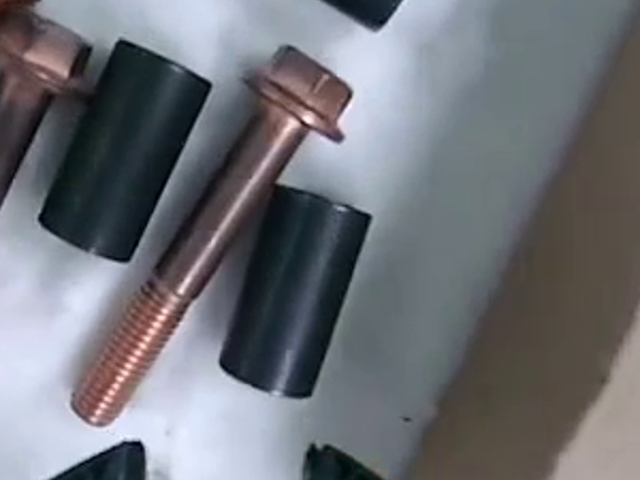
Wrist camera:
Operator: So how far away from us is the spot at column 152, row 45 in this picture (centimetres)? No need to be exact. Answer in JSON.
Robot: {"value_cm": 17}
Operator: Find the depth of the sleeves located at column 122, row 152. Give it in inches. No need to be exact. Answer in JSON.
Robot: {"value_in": 6}
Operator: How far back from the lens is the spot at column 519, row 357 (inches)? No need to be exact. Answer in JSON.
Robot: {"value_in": 6}
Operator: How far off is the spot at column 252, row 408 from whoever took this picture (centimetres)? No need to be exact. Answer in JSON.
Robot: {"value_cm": 18}
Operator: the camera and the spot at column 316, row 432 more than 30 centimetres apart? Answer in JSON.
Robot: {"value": false}
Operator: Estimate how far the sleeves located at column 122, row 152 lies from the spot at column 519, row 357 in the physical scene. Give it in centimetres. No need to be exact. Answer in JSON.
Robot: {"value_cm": 7}
